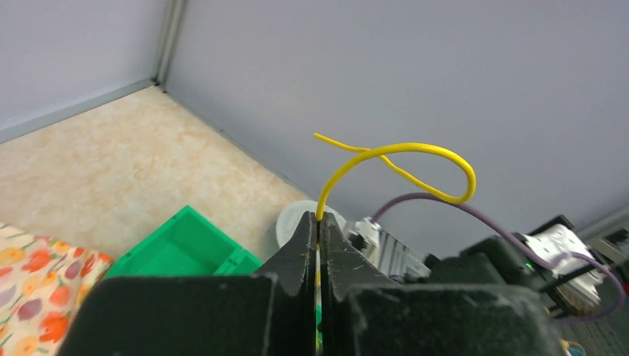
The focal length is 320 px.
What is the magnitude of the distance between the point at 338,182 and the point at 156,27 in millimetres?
571

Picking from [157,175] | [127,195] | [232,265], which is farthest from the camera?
[157,175]

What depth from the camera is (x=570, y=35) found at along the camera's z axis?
0.538 meters

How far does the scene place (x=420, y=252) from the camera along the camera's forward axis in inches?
35.17

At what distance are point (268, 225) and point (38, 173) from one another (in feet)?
1.344

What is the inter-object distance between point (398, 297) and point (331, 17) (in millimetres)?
698

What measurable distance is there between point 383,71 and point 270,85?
10.64 inches

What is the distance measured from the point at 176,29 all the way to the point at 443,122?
65.6 centimetres

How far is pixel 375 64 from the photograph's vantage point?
2.187 feet

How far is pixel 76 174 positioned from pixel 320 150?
20.04 inches

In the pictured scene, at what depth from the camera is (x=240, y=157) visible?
31.23 inches

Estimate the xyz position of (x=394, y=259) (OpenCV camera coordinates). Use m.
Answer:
(0.195, 0.214, 0.838)

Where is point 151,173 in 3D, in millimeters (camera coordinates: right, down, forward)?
(-336, -10, 637)

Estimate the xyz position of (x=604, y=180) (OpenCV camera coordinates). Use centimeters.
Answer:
(57.3, 0.5, 63.9)

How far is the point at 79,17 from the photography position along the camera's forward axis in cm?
55.2

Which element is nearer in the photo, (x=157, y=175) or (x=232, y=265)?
(x=232, y=265)

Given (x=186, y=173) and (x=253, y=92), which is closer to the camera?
(x=186, y=173)

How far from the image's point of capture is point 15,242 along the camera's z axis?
0.443m

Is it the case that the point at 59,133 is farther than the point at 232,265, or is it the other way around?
the point at 59,133

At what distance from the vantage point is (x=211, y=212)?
0.651 metres

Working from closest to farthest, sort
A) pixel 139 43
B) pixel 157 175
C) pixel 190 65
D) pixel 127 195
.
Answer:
1. pixel 127 195
2. pixel 157 175
3. pixel 139 43
4. pixel 190 65

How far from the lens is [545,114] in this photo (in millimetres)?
612

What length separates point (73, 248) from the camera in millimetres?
476
